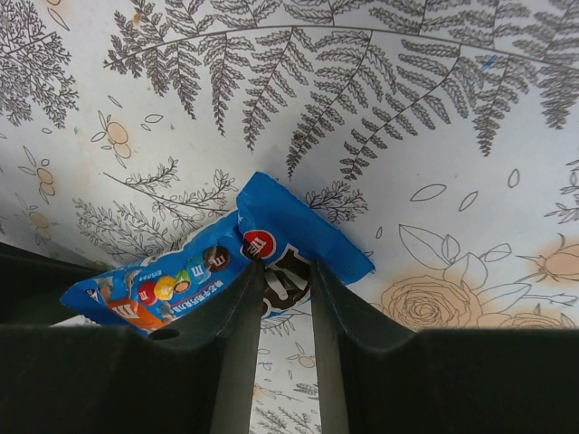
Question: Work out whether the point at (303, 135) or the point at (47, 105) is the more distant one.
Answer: The point at (47, 105) is deeper.

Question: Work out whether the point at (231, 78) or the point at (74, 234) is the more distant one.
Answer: The point at (74, 234) is deeper.

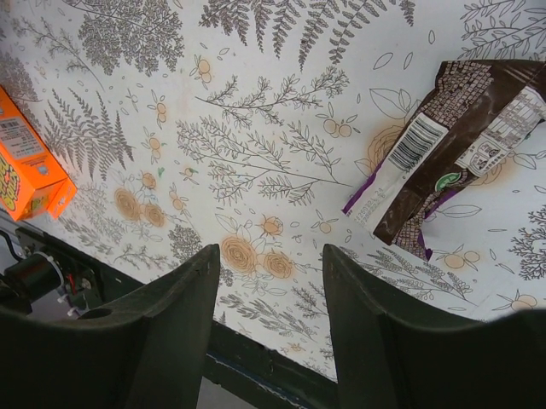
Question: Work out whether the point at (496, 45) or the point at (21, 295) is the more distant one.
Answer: The point at (21, 295) is deeper.

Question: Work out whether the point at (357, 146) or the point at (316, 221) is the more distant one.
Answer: The point at (316, 221) is deeper.

